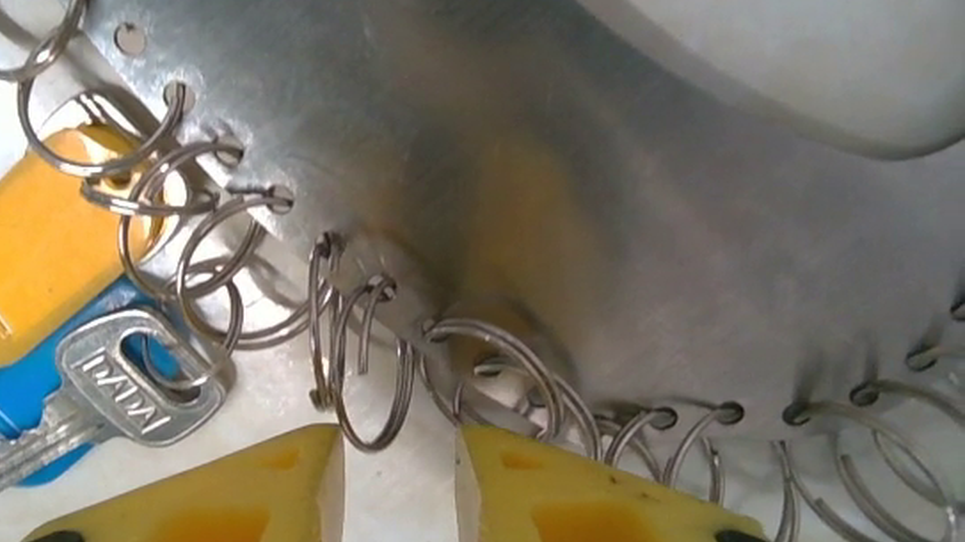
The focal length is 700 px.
**Question:** Which way — left or right — should the gripper slide to avoid the silver key at pixel (112, 400)?
**Answer:** Right

**Question:** What horizontal direction in the frame should the yellow tag at pixel (32, 258) be shifted so that it lines up with the gripper?
**Answer:** Right

**Question:** If the robot picked up the silver key at pixel (112, 400) and carried it over to the yellow tag at pixel (32, 258), would it move up or down in the image?
**Answer:** Up

**Question:** If we drive the gripper forward 4 cm, do the fingertips go past the point where they'd be even with the blue tag at pixel (6, 422)? (yes/no)
**Answer:** Yes

**Question:** Vertically in the image, from the yellow tag at pixel (32, 258) to the blue tag at pixel (6, 422): up or down?
**Answer:** Down

**Question:** Which sideways direction is toward the blue tag at pixel (6, 422) for the gripper, left or right?
**Answer:** Left

